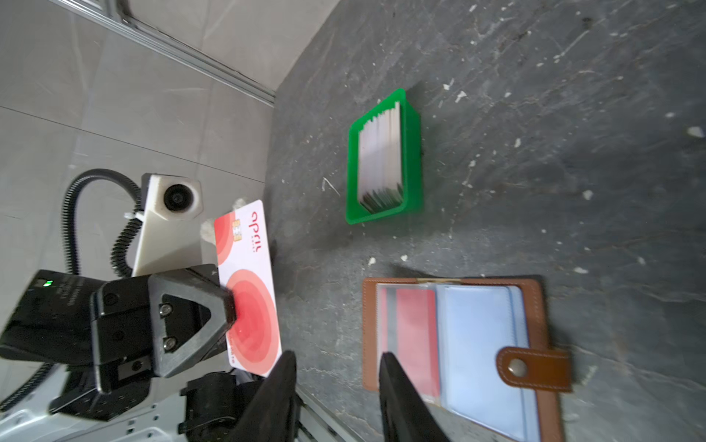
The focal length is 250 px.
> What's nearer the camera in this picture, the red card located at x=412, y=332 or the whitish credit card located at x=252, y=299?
The whitish credit card
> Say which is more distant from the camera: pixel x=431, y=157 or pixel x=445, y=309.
Pixel x=431, y=157
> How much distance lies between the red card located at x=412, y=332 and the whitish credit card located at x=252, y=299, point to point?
16.5 cm
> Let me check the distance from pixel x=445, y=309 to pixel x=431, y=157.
14.9 cm
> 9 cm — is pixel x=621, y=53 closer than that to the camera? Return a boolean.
False
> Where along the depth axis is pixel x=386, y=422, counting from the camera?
8.1 cm
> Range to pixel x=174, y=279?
16.8 cm
